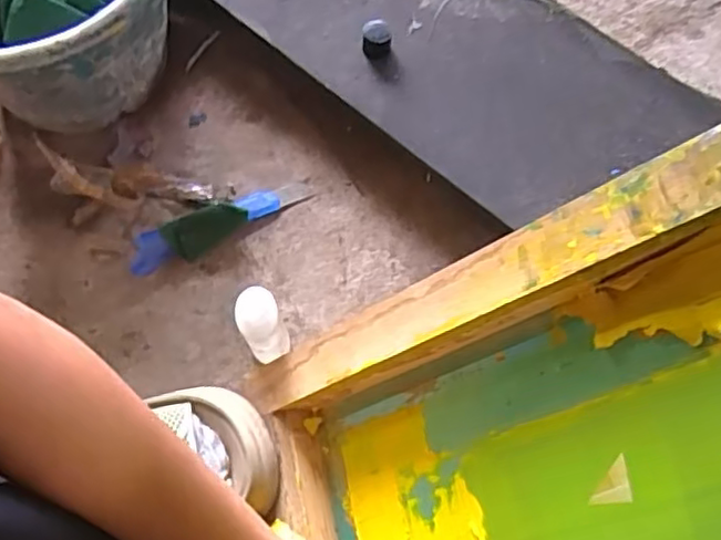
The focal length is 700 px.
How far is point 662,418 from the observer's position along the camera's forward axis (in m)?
0.352

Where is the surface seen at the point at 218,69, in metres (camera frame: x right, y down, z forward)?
(-0.139, -0.197, 0.681)

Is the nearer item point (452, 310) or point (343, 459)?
point (452, 310)

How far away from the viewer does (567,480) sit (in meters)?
0.379

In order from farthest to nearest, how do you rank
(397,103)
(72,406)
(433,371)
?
(397,103) > (433,371) > (72,406)

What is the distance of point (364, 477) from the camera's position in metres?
0.475

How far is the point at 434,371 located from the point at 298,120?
31.2 cm

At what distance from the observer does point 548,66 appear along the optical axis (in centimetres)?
60.8

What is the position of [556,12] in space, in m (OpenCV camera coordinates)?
(0.174, -0.228, 0.624)

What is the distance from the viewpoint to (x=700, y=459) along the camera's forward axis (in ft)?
1.107

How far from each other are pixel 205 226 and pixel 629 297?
1.120ft

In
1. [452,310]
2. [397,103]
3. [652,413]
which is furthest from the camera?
[397,103]

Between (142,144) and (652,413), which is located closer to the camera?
(652,413)

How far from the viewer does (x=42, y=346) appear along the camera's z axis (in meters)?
0.267

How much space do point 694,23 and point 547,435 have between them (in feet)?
1.684

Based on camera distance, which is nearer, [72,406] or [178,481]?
[72,406]

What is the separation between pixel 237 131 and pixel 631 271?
1.318 ft

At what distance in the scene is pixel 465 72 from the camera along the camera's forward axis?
1.972 ft

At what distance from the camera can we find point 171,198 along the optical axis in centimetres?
61.3

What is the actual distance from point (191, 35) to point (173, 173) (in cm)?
18.7

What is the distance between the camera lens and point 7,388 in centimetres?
25.1

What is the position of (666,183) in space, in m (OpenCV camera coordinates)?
(0.146, -0.041, 0.336)

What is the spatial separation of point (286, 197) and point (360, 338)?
20.5 centimetres
